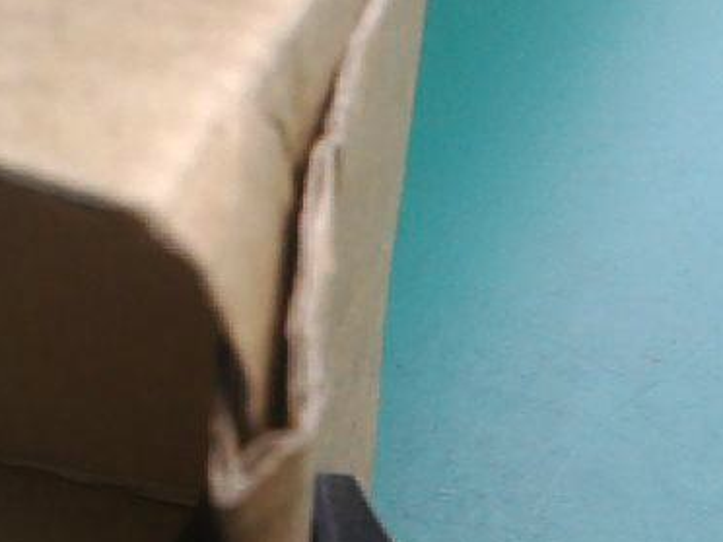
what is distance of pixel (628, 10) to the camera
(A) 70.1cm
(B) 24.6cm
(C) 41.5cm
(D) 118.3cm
C
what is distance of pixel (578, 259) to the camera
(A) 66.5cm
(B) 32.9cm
B
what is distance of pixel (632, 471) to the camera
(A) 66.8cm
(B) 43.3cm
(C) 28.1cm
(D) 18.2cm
C
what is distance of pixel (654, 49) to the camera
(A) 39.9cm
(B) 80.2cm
A
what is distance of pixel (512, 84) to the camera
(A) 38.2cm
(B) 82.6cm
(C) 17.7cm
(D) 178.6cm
A
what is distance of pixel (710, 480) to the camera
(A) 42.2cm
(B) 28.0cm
B
